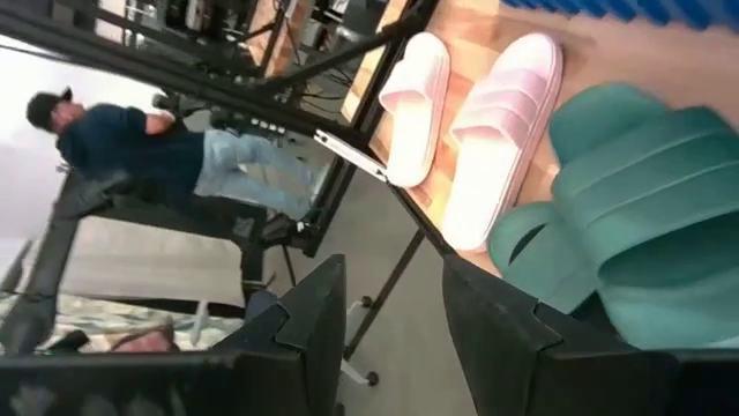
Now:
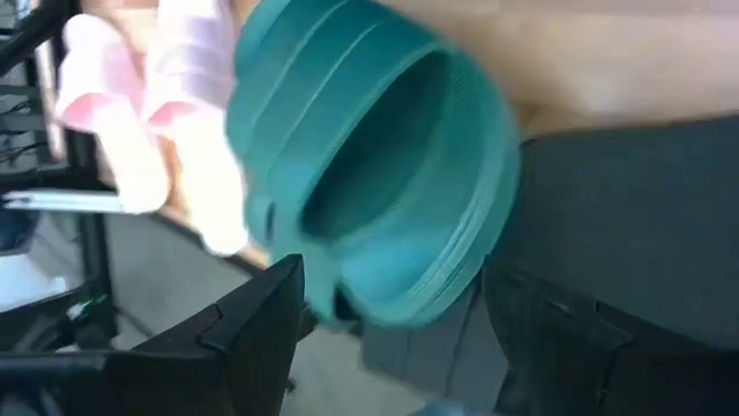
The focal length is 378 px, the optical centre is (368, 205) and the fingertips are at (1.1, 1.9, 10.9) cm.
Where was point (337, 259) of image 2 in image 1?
[611, 299]
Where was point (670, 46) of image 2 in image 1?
out of view
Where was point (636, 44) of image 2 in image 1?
out of view
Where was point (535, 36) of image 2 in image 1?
out of view
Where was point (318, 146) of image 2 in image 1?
[651, 221]
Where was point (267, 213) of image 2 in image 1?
[522, 237]
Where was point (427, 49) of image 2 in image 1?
out of view
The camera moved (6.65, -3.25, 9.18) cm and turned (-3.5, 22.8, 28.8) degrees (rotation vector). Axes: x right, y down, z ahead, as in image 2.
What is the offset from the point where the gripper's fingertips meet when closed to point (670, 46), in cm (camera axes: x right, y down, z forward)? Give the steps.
In image 1: out of view, so can't triangulate
Estimated depth: about 16.5 cm
Right of the camera: about 13.4 cm
Down from the camera: about -7.0 cm
From the fingertips = (right, down, depth) - fingertips = (13.4, -7.0, 16.5) - (1.1, 1.9, 10.9) = (12.3, -8.9, 5.6) cm
Between the fingers? no
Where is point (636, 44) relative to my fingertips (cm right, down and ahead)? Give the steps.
In image 1: out of view, so can't triangulate
Estimated depth: about 17.2 cm
Right of the camera: about 12.4 cm
Down from the camera: about -7.4 cm
From the fingertips = (right, down, depth) - fingertips = (12.4, -7.4, 17.2) - (1.1, 1.9, 10.9) = (11.3, -9.3, 6.3) cm
Between the fingers? no
